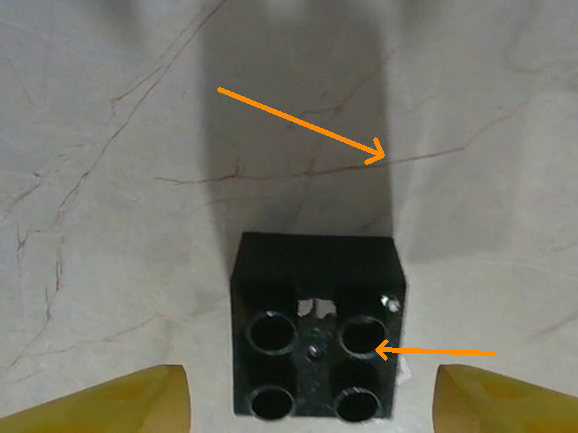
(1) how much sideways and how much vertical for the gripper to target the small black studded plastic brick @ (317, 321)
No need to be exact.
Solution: right 1 mm, up 10 mm
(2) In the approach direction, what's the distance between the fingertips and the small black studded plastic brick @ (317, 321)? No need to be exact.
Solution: 8 mm
